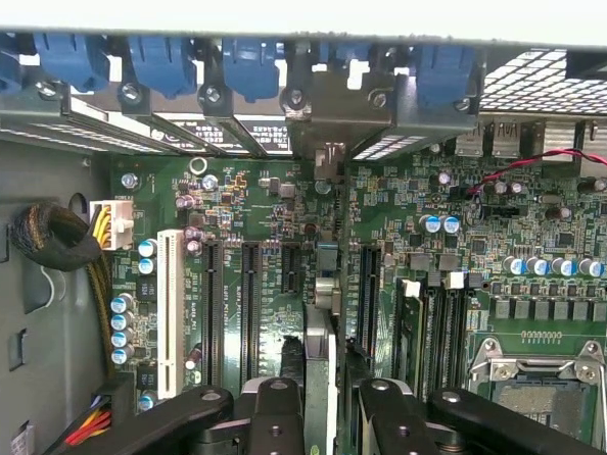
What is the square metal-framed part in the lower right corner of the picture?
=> A CPU socket
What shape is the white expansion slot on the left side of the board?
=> It is a long, narrow rectangle.
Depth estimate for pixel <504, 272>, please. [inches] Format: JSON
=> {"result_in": 8.3}
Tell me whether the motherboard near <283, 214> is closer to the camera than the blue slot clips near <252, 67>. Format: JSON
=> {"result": false}
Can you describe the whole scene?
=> The photo looks into an open computer case with a green motherboard covered in slots, capacitors and small chips. Blue plastic clips line the top edge, and a bundle of cables sits on the left. A black gripper reaches in from the bottom of the picture.
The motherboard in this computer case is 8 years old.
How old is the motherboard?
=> The motherboard is 8 years old.
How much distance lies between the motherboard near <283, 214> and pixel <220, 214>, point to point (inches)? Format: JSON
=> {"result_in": 1.3}
